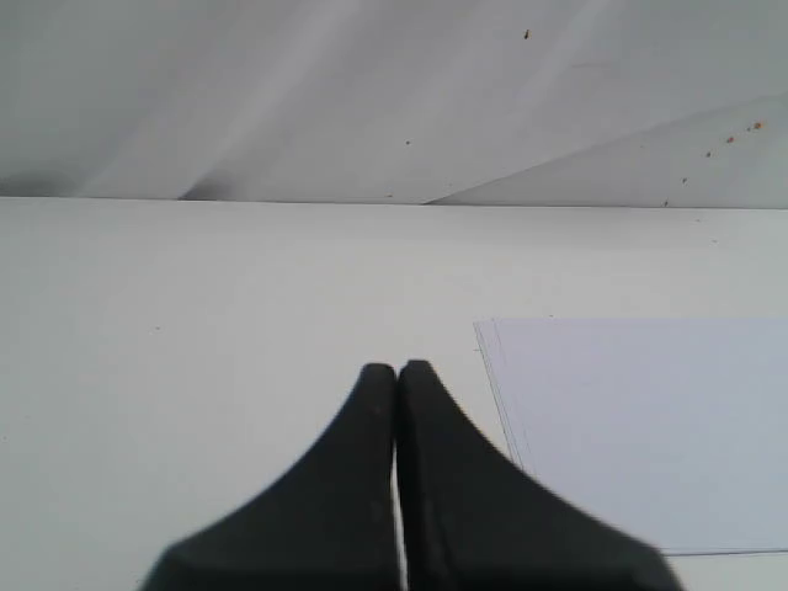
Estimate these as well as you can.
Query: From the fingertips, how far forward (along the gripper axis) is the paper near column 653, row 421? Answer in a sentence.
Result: Looking down the gripper's axis, the fingertips are behind the paper near column 653, row 421 by 244 mm.
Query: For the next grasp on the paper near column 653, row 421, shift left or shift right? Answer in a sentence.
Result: In the photo, the paper near column 653, row 421 is found to the right of the gripper.
